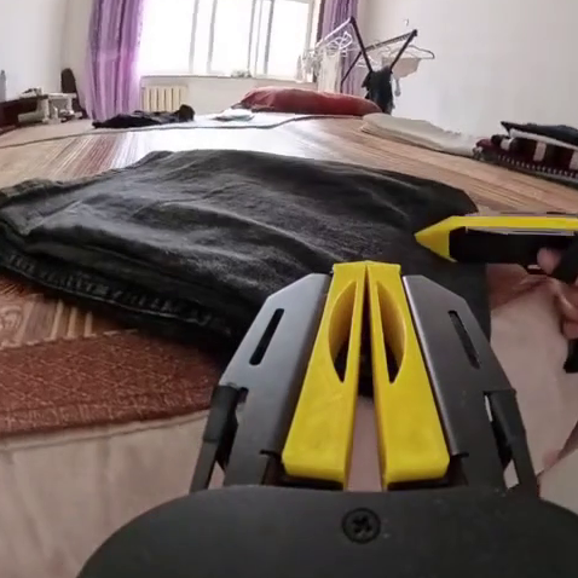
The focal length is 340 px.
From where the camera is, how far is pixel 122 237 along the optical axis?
28.7 cm

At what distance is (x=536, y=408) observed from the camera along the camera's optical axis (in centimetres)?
28.1

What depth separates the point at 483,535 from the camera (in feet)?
0.137

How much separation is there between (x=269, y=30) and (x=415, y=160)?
6076 millimetres

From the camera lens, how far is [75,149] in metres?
1.011

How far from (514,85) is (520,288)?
169.12 inches

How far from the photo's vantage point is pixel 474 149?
100.6cm

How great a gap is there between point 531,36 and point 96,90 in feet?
20.130

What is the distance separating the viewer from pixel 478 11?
3053 millimetres

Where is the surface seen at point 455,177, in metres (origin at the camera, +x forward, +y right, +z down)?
(0.743, 0.404, -0.277)

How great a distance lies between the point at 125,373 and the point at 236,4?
6.768m

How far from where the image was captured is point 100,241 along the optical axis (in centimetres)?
29.0

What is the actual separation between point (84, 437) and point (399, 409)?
202 mm

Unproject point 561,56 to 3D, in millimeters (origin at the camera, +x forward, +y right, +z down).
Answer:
(2344, 2847, -2549)

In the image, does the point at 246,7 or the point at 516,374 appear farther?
the point at 246,7

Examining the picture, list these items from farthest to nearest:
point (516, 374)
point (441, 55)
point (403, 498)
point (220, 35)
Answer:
point (220, 35) → point (441, 55) → point (516, 374) → point (403, 498)

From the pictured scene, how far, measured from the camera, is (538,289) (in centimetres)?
33.0

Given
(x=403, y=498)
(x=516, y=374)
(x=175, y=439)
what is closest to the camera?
(x=403, y=498)

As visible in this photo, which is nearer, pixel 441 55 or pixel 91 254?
pixel 91 254

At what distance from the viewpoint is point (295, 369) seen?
0.086 metres

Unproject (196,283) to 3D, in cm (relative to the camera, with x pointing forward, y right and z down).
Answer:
(24.3, -6.7, -0.4)

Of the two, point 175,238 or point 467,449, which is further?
point 175,238

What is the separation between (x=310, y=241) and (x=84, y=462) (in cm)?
24.0
